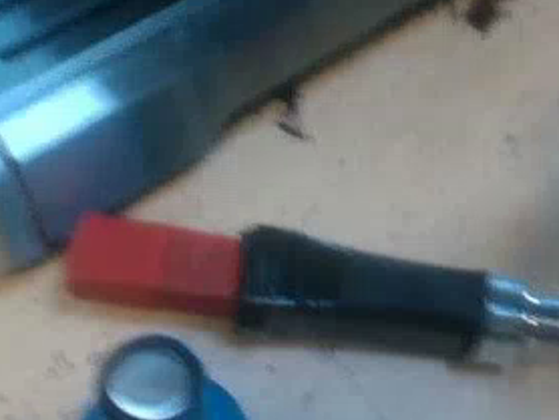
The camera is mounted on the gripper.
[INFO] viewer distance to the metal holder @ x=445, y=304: 33.7 centimetres
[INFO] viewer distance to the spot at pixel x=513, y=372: 35.6 centimetres
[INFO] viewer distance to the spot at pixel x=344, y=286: 33.5 centimetres
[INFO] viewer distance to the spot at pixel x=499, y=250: 37.6 centimetres
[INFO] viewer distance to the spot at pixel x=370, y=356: 35.6 centimetres
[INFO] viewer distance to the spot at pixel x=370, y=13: 38.1 centimetres
